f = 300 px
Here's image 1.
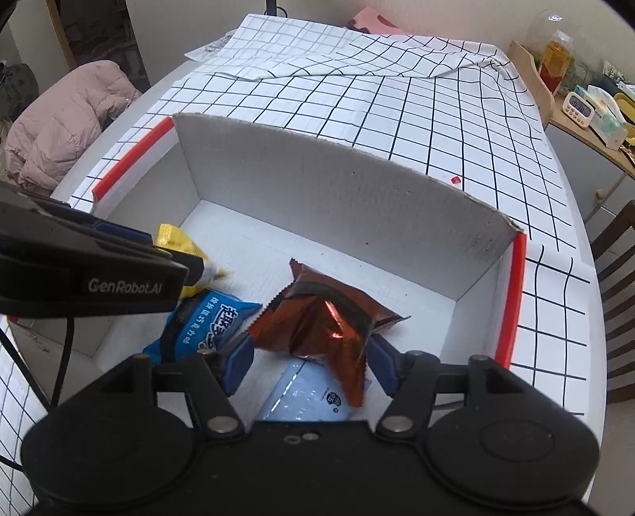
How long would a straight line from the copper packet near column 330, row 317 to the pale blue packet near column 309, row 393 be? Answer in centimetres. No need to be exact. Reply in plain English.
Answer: Close to 7 centimeters.
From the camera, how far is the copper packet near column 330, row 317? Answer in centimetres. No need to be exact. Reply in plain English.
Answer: Approximately 15 centimeters.
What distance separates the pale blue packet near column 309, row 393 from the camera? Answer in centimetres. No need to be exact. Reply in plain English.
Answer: Roughly 19 centimeters.
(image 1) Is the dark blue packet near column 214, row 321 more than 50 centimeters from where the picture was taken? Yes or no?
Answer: no
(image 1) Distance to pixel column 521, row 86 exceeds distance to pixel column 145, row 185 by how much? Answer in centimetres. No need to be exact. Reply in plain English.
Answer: Roughly 20 centimeters farther from the camera.
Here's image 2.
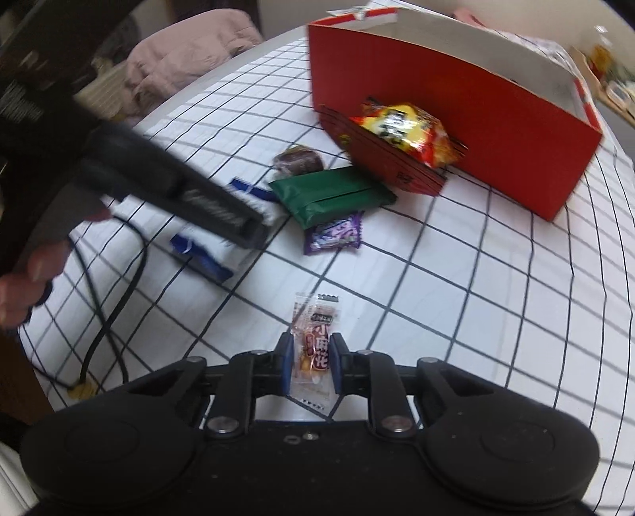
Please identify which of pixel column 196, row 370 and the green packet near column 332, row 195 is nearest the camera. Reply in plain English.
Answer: Pixel column 196, row 370 is in front.
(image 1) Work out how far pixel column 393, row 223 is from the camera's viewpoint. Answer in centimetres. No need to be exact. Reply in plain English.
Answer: Somewhere near 21 centimeters.
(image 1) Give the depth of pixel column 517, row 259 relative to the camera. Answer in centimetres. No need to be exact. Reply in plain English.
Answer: About 14 centimeters from the camera.
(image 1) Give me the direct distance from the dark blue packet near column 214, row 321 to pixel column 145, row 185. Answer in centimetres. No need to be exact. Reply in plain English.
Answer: approx 13 centimeters
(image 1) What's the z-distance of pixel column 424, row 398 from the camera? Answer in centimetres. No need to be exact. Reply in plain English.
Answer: Its depth is about 7 centimeters.
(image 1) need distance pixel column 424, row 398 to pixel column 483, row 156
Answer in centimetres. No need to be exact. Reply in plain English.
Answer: That's roughly 40 centimeters.
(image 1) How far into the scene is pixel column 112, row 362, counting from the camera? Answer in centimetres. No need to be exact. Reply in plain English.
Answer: 21 centimeters.
